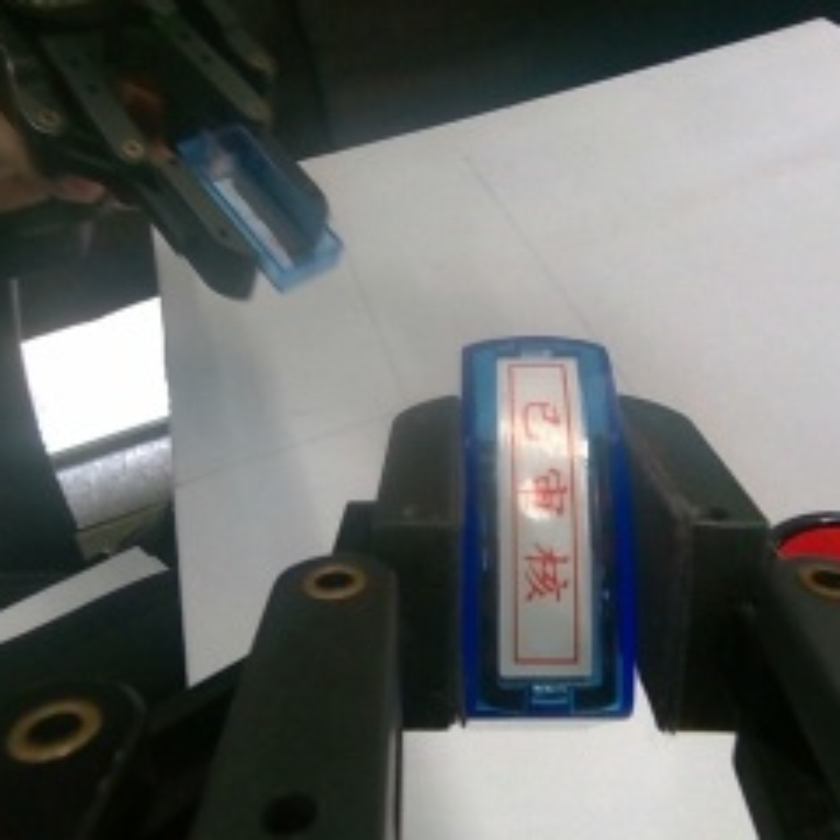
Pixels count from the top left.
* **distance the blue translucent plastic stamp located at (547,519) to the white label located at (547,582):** 0.007 m
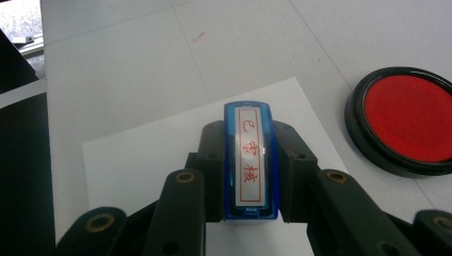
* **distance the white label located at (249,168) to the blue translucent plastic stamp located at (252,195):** 0.010 m
